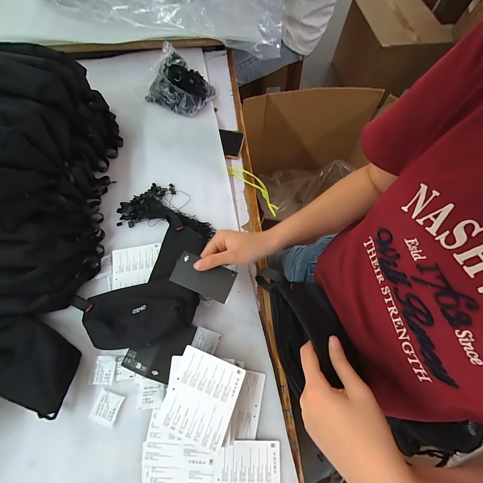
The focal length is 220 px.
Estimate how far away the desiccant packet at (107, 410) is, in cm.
33.8
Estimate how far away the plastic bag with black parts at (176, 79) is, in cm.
55.8
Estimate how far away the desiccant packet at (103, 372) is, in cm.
35.6
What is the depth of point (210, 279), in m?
0.330
